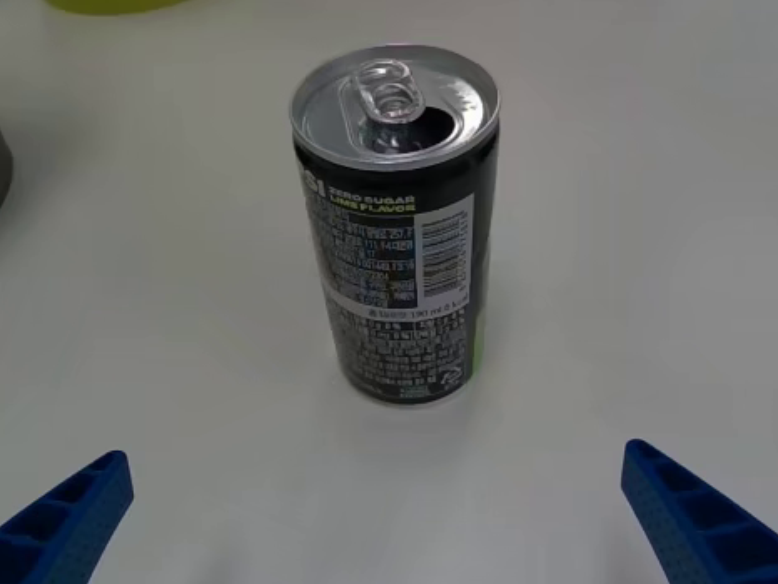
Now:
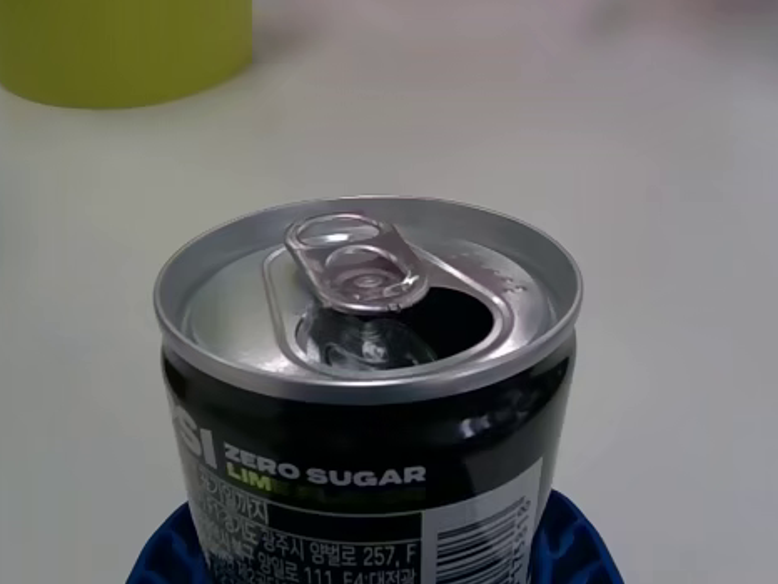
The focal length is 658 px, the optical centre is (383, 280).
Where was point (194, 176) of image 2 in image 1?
[230, 51]
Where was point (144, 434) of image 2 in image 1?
[245, 217]
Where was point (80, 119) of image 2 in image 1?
[126, 22]
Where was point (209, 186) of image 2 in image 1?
[244, 56]
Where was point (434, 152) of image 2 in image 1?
[418, 6]
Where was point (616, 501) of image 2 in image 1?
[569, 212]
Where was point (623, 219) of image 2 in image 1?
[574, 35]
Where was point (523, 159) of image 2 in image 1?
[491, 1]
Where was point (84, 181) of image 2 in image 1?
[146, 67]
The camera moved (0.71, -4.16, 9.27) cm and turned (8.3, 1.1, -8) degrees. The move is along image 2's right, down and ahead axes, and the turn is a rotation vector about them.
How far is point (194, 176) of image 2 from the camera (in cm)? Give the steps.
Same point in image 1: (230, 51)
Lens distortion: small
Corrected for the turn = (230, 51) rotated by (-8.3, -1.1, 8) degrees = (249, 134)
Shift in x = 249 - 194 = 55 px
Pixels from centre = 249 - 383 = -134 px
Depth = (focal length * move right - pixels from centre * move ahead) / shift = (658 * 0.71 - (-134) * 9.27) / 55 = (467.18 - (-1242.18)) / 55 = 1709.36 / 55 = 31.1 cm
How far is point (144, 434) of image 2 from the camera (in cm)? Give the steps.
Same point in image 1: (245, 217)
Lens distortion: small
Corrected for the turn = (245, 217) rotated by (-8.3, -1.1, 8) degrees = (236, 293)
Shift in y = 293 - 434 = -141 px
Pixels from centre = 293 - 280 = 13 px
Depth = (focal length * move down - pixels from centre * move ahead) / shift = (658 * (-4.16) - 13 * 9.27) / (-141) = (-2737.28 - 120.51) / (-141) = -2857.79 / (-141) = 20.3 cm
